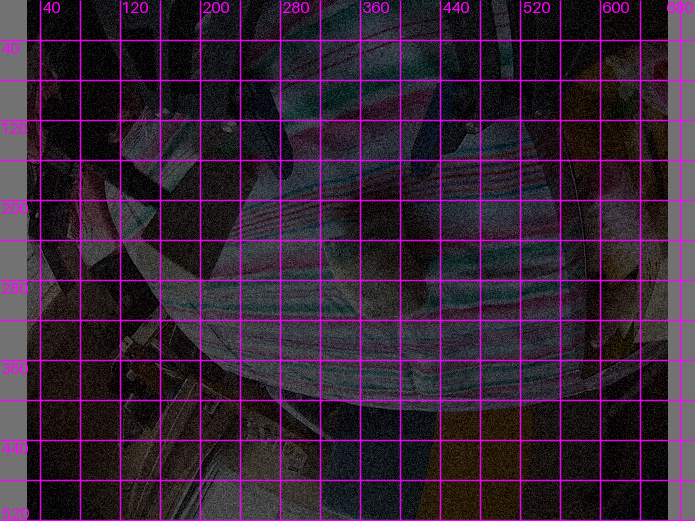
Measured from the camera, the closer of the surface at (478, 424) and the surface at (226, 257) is the surface at (226, 257).
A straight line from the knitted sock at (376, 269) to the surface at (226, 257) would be 181mm long.
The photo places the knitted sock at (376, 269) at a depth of 155mm.
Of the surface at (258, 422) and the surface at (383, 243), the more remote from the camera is the surface at (258, 422).
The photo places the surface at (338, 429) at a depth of 740mm.
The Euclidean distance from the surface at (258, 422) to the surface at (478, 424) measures 964mm.
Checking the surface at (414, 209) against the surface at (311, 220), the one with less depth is the surface at (414, 209).
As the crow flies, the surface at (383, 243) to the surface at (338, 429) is 930mm.
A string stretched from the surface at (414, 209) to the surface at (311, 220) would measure 78mm.
